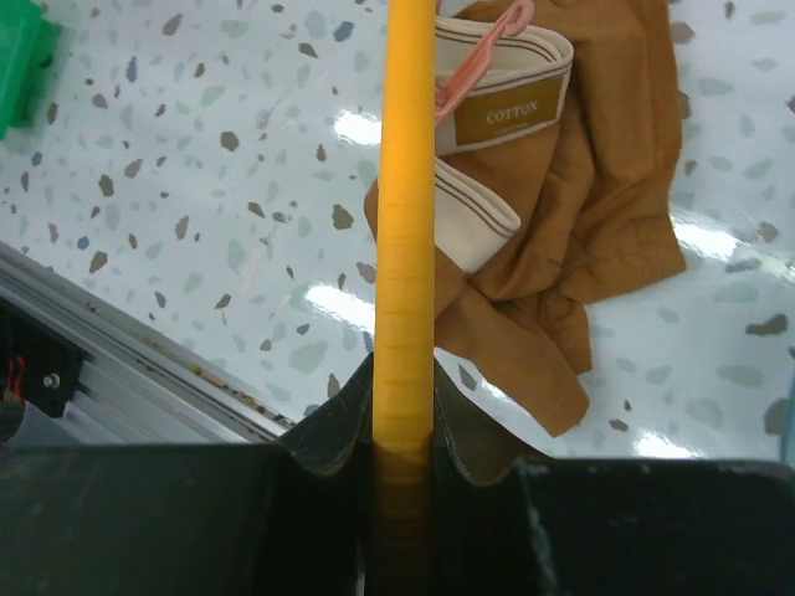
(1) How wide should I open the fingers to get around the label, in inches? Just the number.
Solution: 0.9
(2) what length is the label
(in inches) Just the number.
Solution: 2.2
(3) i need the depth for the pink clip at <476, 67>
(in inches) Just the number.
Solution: 9.0
